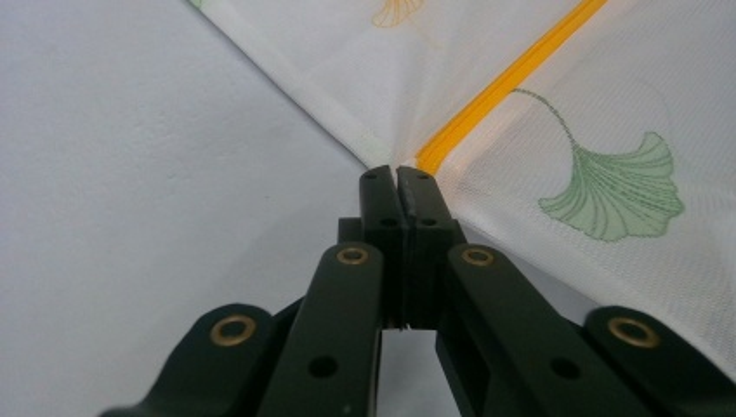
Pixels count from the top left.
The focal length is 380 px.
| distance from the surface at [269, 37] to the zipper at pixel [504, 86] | 3.9 inches. |
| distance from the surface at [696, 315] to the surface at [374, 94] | 5.1 inches. |
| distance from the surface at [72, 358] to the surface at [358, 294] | 4.0 inches. |
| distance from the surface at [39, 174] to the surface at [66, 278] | 1.6 inches. |
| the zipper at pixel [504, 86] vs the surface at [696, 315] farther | The zipper at pixel [504, 86]. |
